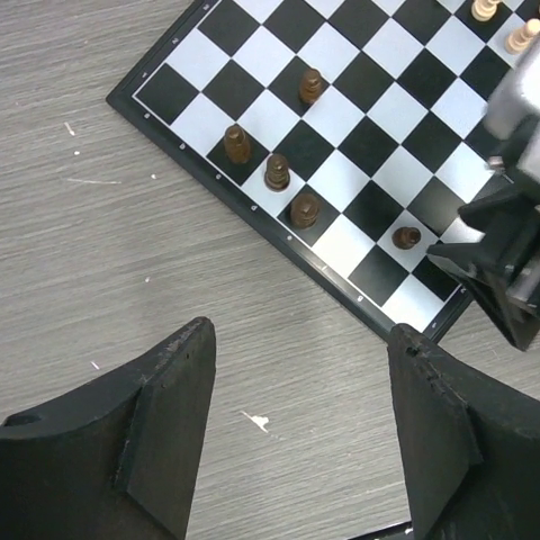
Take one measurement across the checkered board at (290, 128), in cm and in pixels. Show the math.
Actual span ≈ 26.3 cm
Edge pixels: (116, 88), (490, 175)
Apparent span = sqrt((490 - 116)^2 + (175 - 88)^2) = 384 px
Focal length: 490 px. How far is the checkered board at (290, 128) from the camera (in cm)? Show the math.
Distance from the camera = focal length * actual span / apparent span = 490 * 26.3 / 384 = 33.6 cm
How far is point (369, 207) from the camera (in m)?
0.334
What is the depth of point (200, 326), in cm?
13.3
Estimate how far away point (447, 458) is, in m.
0.086
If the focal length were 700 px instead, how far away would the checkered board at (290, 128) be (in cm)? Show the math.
Distance from the camera = focal length * actual span / apparent span = 700 * 26.3 / 384 = 47.9 cm
